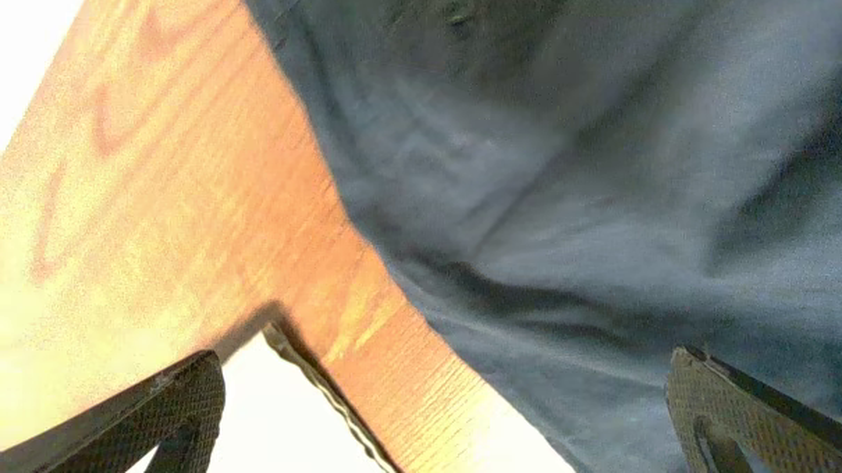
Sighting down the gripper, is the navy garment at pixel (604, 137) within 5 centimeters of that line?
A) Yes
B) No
B)
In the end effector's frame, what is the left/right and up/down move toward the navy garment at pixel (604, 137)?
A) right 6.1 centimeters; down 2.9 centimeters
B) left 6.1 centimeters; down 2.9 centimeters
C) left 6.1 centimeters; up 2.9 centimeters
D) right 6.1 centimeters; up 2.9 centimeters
D)
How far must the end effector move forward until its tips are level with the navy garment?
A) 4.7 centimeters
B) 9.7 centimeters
B)
